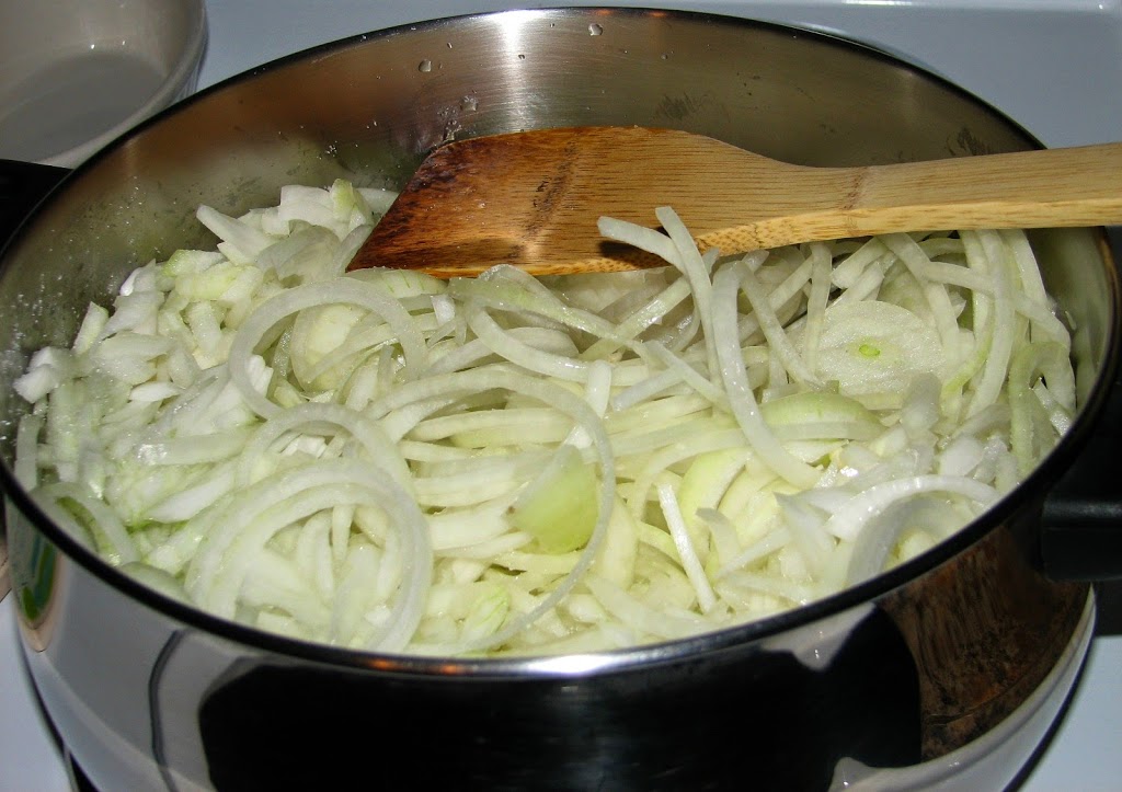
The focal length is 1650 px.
At its longest, the pile of sliced onion near (542, 425) measures roughly 26.5 centimetres.
From the lens, the pile of sliced onion near (542, 425) is about 41.8 centimetres away.
